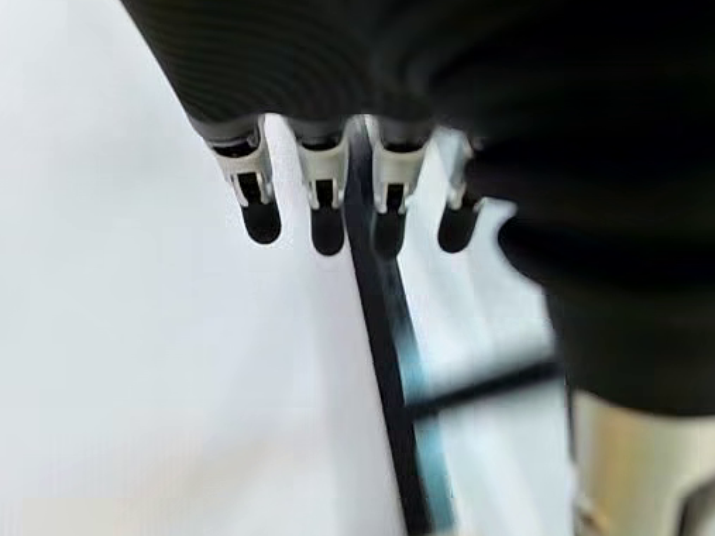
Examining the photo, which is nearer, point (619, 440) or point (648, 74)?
point (648, 74)

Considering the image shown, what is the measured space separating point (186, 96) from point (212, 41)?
17 mm

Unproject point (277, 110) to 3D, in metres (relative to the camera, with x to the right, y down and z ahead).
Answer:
(-0.014, -0.028, 0.084)

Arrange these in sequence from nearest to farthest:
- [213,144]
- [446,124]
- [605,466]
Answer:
[446,124]
[605,466]
[213,144]

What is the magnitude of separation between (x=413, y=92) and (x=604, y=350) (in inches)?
1.93

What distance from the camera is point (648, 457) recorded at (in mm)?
78

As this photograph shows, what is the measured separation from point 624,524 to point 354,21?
117 mm

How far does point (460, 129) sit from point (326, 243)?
130 mm

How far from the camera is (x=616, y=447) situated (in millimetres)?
81

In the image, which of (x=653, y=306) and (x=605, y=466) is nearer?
(x=653, y=306)

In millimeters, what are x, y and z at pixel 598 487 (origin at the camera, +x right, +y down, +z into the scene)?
(55, 50, 91)

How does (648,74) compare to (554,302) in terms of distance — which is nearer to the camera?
(648,74)

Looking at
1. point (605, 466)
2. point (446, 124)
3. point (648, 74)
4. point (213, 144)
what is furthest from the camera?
point (213, 144)

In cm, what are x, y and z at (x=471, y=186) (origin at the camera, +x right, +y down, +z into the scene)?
(1.7, -1.2, 6.7)

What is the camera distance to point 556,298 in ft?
0.21

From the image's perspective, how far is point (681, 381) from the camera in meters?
0.06

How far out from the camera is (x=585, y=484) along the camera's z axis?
0.309 feet

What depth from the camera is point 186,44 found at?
0.07m

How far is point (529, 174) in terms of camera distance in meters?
0.06

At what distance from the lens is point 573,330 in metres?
0.07

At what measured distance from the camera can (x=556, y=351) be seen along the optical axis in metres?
0.08
